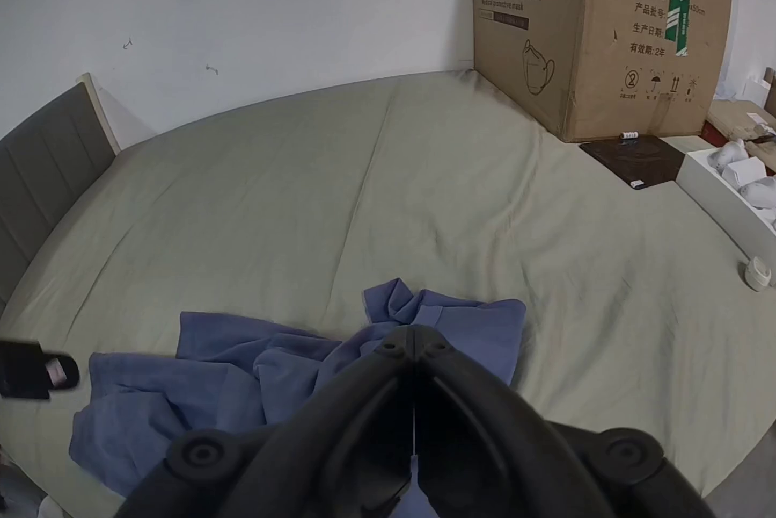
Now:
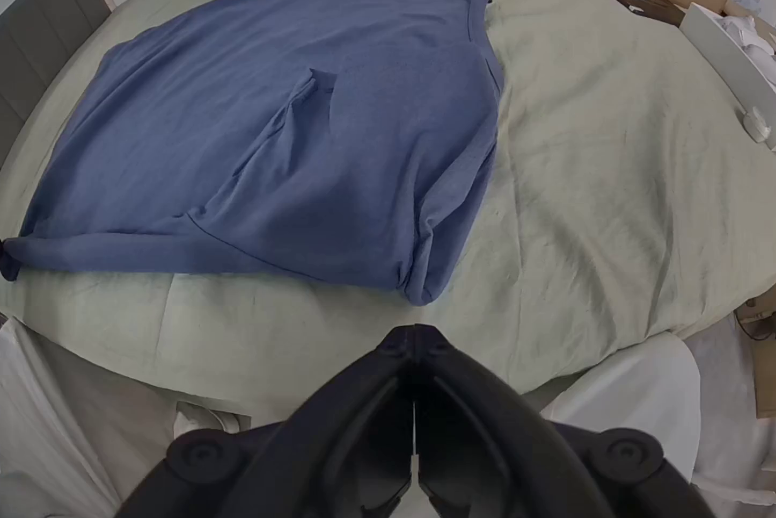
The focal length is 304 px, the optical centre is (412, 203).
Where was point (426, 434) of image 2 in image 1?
on the gripper
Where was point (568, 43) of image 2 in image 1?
[586, 279]
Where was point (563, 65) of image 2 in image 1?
[584, 315]
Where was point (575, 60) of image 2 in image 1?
[594, 302]
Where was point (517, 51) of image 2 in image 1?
[542, 311]
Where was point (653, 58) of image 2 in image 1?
[661, 254]
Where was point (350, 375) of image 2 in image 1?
on the gripper
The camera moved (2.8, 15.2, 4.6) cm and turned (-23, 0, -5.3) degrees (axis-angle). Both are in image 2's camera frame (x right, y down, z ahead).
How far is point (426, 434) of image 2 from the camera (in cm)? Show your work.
Same point in image 1: it moves with the camera, so can't triangulate
Depth ~ 8.1 cm
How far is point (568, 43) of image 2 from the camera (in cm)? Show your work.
Same point in image 1: (586, 279)
Lens distortion: too large to triangulate
Depth ~ 27.5 cm
